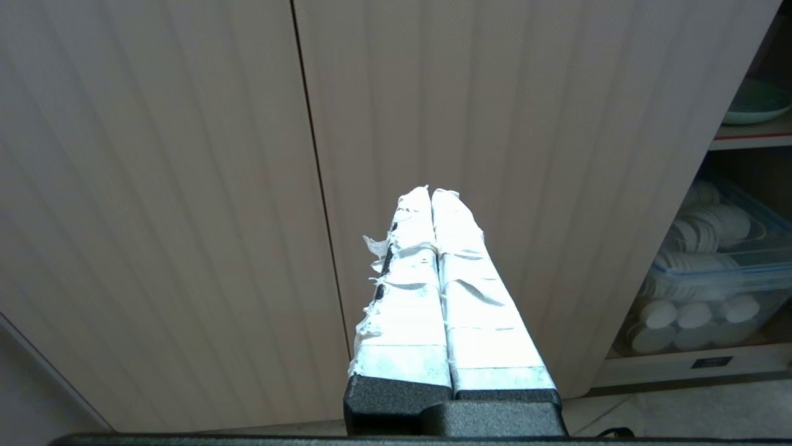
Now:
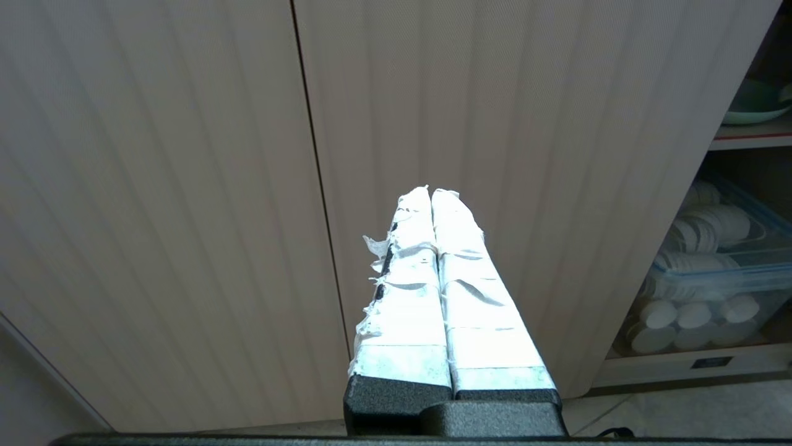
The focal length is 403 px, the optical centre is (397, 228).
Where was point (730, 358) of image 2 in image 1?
[730, 358]
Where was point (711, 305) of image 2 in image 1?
[711, 304]
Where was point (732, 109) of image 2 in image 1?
[733, 109]
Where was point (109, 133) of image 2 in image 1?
[108, 134]
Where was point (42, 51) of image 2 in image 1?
[41, 53]
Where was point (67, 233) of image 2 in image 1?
[67, 234]
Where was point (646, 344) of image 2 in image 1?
[646, 344]
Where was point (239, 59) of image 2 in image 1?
[238, 61]
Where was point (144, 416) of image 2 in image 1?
[144, 417]
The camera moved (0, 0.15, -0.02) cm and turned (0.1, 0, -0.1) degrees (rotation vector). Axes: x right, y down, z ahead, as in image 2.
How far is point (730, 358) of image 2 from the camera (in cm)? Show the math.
Match in image 1: (730, 358)
Lens distortion: small
Without the rotation = (730, 358) rotated by (-0.1, 0, 0.1) degrees = (730, 359)
Parallax in y = 359 - 358 = 1 px, too small to triangulate
Estimated depth: about 72.6 cm
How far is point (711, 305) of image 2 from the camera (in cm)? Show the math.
Match in image 1: (711, 304)
Lens distortion: small
Without the rotation = (711, 304) rotated by (-0.1, 0, 0.1) degrees = (711, 305)
Parallax in x = 711 - 711 = 0 px, too small to triangulate
Estimated depth: about 69.4 cm
